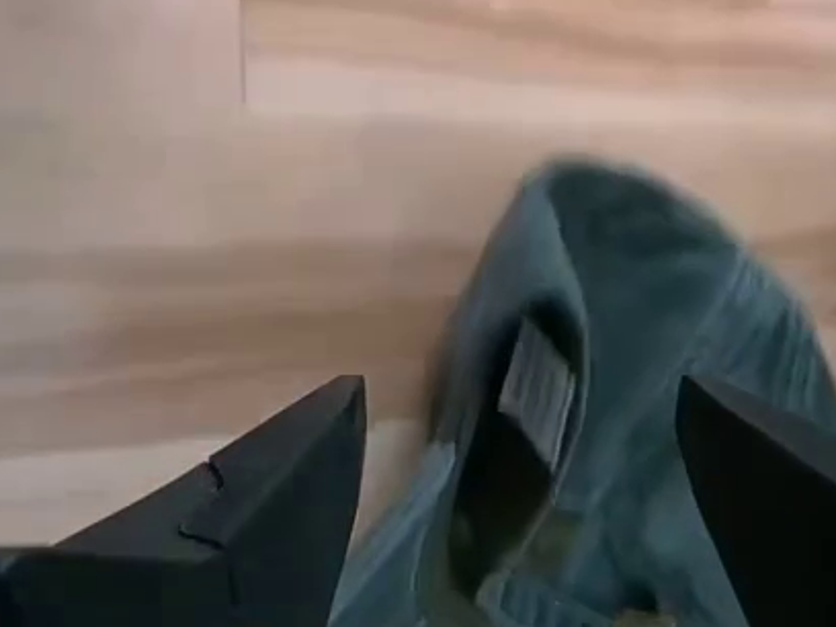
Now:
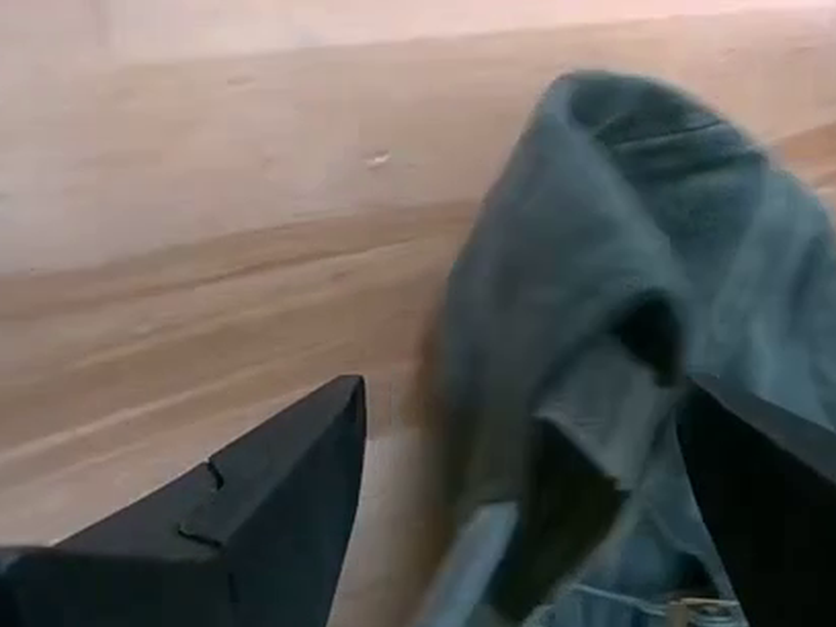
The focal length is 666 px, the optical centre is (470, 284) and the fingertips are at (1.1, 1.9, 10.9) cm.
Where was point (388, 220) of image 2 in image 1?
[414, 247]
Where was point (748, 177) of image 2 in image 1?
[717, 258]
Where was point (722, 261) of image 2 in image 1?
[688, 326]
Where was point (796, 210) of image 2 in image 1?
[761, 290]
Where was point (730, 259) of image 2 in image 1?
[695, 325]
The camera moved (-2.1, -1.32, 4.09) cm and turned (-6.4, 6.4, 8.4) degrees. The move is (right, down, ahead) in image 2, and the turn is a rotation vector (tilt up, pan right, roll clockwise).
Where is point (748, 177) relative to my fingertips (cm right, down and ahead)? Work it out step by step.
Match in image 1: (717, 258)
Lens distortion: small
Corrected for the turn = (717, 258) rotated by (6.4, -6.4, -8.4) degrees = (627, 155)
Shift in x = 627 − 748 = -121 px
Pixels from centre = 627 − 470 = 157 px
Depth = (focal length × move right − pixels from centre × move ahead) / shift = (666 × (-2.1) − 157 × 4.09) / (-121) = (-1398.6 − 642.13) / (-121) = -2040.73 / (-121) = 16.9 cm
Right of the camera = (x − centre x) × depth / focal length = (748 − 470) × 16.9 / 666 = 7.1 cm
Down from the camera = (y − centre y) × depth / focal length = (177 − 284) × 16.9 / 666 = -2.7 cm
From the fingertips = (right, down, depth) − fingertips = (7.1, -2.7, 16.9) − (1.1, 1.9, 10.9) = (6.0, -4.6, 6.0) cm
Would closing now pinch that exact spot? no
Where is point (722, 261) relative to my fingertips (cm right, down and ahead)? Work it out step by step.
Match in image 1: (688, 326)
Lens distortion: small
Corrected for the turn = (688, 326) rotated by (6.4, -6.4, -8.4) degrees = (607, 226)
Shift in x = 607 − 722 = -115 px
Pixels from centre = 607 − 470 = 137 px
Depth = (focal length × move right − pixels from centre × move ahead) / shift = (666 × (-2.1) − 137 × 4.09) / (-115) = (-1398.6 − 560.33) / (-115) = -1958.93 / (-115) = 17.0 cm
Right of the camera = (x − centre x) × depth / focal length = (722 − 470) × 17.0 / 666 = 6.4 cm
Down from the camera = (y − centre y) × depth / focal length = (261 − 284) × 17.0 / 666 = -0.6 cm
From the fingertips = (right, down, depth) − fingertips = (6.4, -0.6, 17.0) − (1.1, 1.9, 10.9) = (5.3, -2.5, 6.1) cm
Would closing now pinch that exact spot? no
